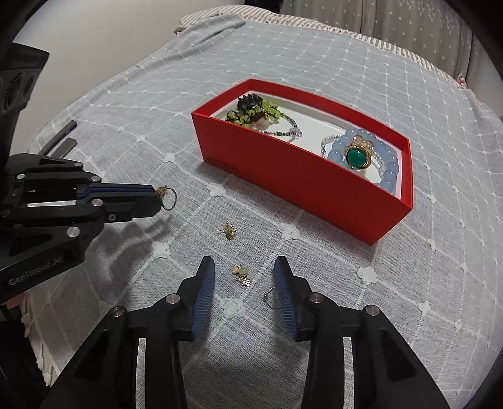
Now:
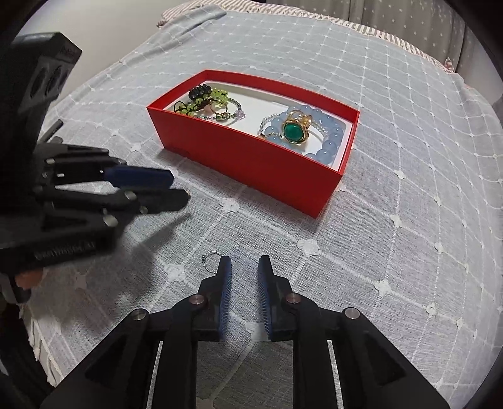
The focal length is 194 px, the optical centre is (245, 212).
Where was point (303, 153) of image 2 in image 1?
[367, 181]
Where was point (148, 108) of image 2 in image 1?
[194, 114]
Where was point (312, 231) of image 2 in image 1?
[369, 259]
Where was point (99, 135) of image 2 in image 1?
[122, 141]
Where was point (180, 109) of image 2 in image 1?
[231, 119]
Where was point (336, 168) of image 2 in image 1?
[399, 199]
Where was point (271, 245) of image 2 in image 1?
[335, 275]
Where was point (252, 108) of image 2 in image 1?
[307, 127]
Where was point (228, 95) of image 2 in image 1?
[278, 109]
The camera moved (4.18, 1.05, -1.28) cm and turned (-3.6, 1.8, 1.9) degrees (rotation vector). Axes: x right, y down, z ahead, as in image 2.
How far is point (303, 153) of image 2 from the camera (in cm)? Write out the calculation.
Same point in image 1: (367, 181)
Lens distortion: too large to triangulate
Estimated depth ≈ 13.4 cm
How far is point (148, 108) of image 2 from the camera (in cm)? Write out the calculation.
Same point in image 1: (194, 114)
Lens distortion: too large to triangulate
Estimated depth ≈ 14.7 cm
